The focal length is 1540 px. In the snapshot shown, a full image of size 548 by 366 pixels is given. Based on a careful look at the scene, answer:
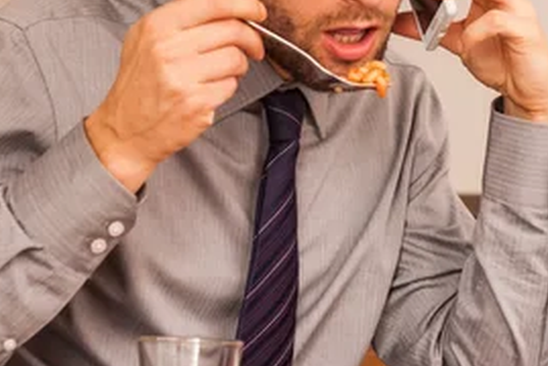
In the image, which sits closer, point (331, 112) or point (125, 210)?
point (125, 210)

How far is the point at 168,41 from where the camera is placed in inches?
55.1

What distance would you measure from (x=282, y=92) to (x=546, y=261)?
36 centimetres

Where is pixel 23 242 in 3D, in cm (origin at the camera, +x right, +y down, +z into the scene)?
(-23, 5, 140)

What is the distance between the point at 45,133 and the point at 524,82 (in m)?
0.51

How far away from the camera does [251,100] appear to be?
1.73 meters

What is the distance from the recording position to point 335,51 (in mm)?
1670

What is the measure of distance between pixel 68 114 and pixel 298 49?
0.27 m

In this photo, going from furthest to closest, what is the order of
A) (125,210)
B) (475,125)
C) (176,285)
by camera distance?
(475,125) > (176,285) > (125,210)

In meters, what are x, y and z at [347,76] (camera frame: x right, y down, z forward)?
(0.08, -0.12, 1.69)

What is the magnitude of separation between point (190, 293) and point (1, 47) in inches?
13.2

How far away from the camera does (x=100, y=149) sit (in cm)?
141

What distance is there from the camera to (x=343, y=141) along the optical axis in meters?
1.85

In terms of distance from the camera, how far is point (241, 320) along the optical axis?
162 centimetres

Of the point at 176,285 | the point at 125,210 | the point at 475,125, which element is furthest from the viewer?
the point at 475,125

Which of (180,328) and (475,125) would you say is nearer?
(180,328)

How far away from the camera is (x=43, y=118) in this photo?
163cm

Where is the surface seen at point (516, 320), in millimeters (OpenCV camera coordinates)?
(266, 151, 1691)

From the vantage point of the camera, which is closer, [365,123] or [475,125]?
[365,123]

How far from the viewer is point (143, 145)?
140 centimetres

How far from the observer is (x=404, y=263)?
1.88 metres

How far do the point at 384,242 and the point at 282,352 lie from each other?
25 centimetres

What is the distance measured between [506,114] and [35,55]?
52 centimetres
